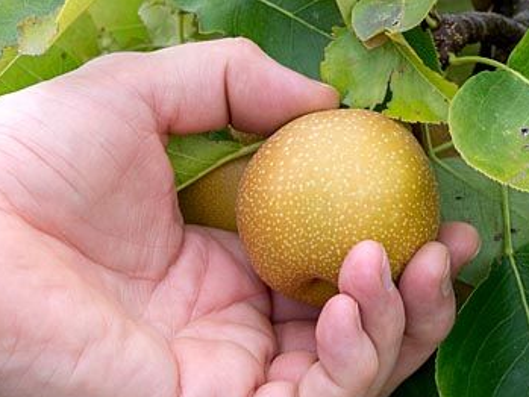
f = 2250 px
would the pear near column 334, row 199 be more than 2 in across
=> Yes
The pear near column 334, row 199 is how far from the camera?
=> Approximately 68.7 cm
